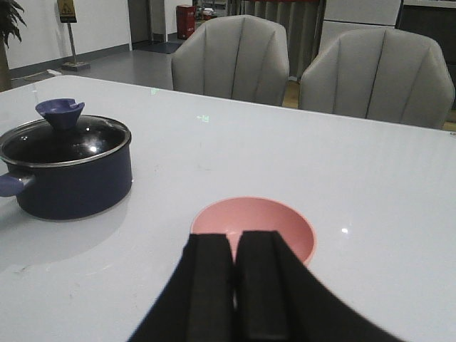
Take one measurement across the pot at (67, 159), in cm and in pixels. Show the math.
True size ~ 16.6 cm
Edges: (66, 99), (66, 219)
Size in pixels = 219 - 99 = 120 px
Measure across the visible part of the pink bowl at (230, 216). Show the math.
True size ~ 13.2 cm
Edges: (193, 222), (314, 234)
Size in pixels = sqrt((314 - 193)**2 + (234 - 222)**2) = 122 px
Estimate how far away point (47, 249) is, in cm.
42.5
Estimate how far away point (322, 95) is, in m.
1.251
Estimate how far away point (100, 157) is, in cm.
44.8
